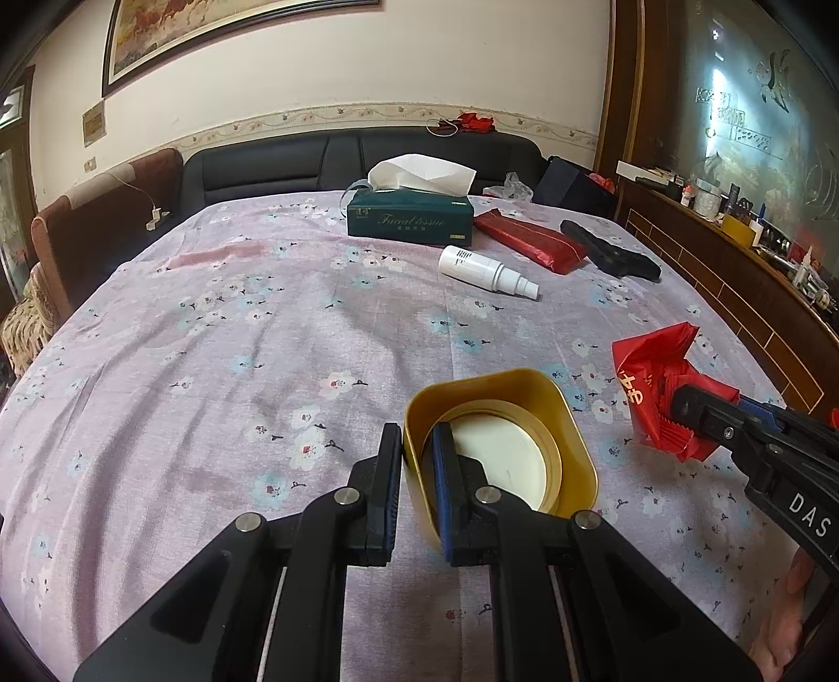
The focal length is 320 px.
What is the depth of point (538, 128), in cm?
130.1
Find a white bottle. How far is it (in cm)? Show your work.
Pixel: (467, 266)
Edges: (440, 257), (537, 291)
Span in the image = sqrt((537 - 440)**2 + (291 - 257)**2) = 103 px
True span ~ 9.7 cm
Distance = focal length * true span / span in the image = 320 * 9.7 / 103 = 30.1 cm
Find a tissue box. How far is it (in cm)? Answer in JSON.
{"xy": [415, 216], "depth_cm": 34.2}
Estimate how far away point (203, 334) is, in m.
0.225
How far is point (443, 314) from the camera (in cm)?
26.2
